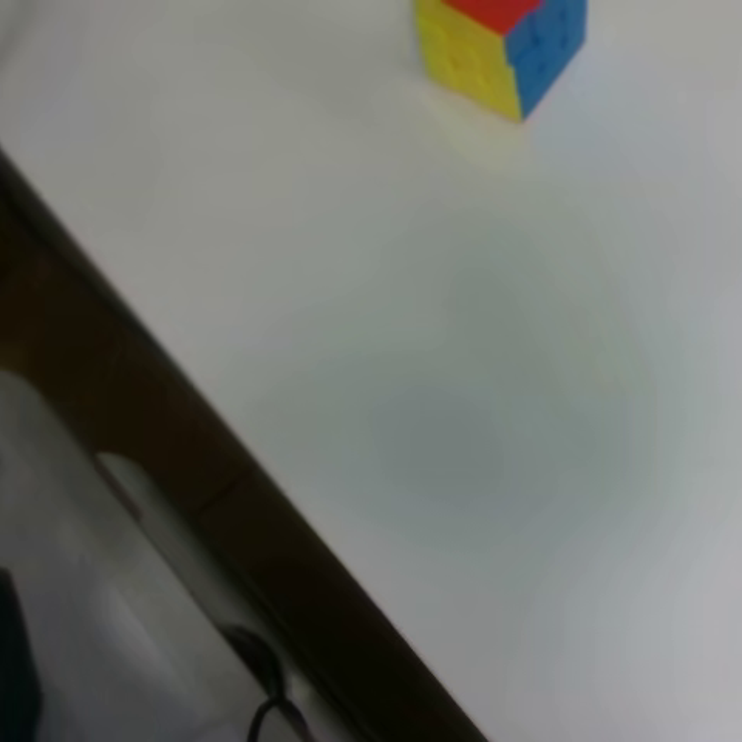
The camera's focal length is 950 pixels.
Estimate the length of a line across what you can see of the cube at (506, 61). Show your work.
Actual size ~ 6.4 cm
Opposite edges: (424, 61), (569, 61)
Size in the image = 569 - 424 = 145 px
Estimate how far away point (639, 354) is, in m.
0.379
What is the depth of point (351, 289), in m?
0.395
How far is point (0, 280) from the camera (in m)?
1.316
